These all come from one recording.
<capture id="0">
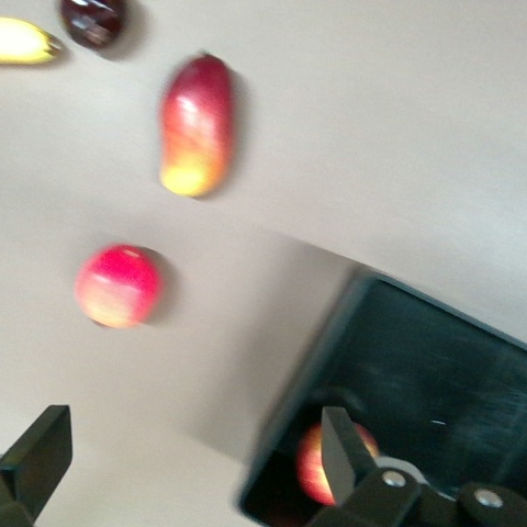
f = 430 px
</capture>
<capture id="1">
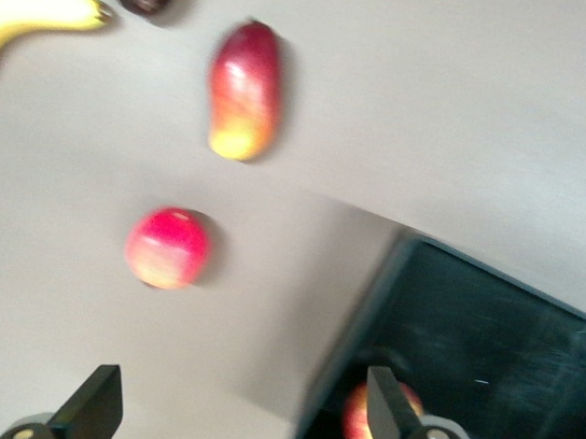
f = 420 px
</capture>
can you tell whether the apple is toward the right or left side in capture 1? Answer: Left
